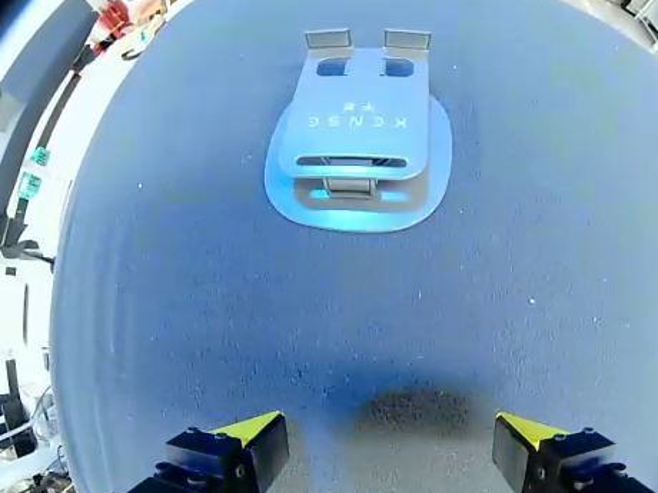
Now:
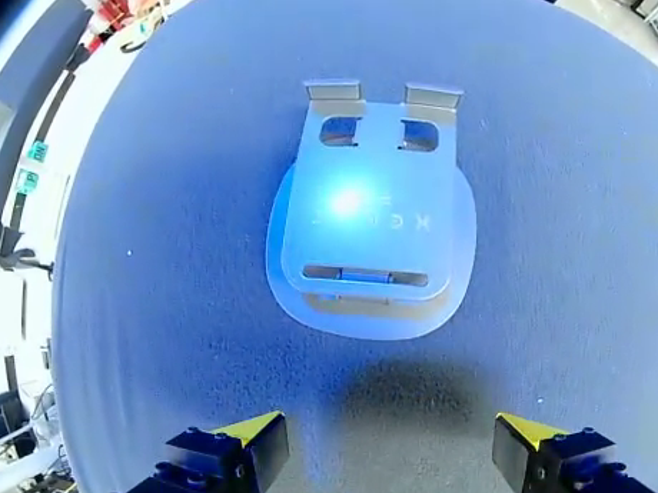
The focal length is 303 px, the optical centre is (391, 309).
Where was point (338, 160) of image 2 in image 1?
[330, 83]
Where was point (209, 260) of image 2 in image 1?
[212, 179]
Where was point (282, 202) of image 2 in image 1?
[281, 127]
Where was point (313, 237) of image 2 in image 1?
[307, 136]
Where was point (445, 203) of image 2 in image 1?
[420, 109]
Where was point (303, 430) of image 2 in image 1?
[289, 331]
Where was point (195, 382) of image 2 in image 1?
[185, 293]
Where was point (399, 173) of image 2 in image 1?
[381, 90]
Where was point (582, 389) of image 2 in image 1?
[577, 294]
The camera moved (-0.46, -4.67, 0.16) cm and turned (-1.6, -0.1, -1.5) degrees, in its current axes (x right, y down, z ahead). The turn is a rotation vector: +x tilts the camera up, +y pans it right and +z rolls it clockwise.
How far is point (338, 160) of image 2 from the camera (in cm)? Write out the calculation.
In image 1: (330, 83)
Lens distortion: too large to triangulate
Depth by eye ≈ 9.7 cm
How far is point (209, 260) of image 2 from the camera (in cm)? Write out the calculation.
In image 1: (212, 179)
Lens distortion: too large to triangulate
Depth by eye ≈ 11.4 cm
